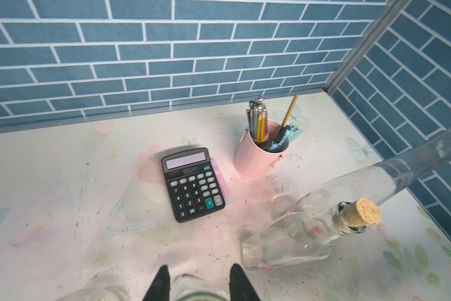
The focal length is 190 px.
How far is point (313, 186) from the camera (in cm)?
51.5
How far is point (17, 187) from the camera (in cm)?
40.8
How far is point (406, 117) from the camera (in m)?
0.559
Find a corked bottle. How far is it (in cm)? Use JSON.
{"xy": [296, 240], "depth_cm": 23.8}
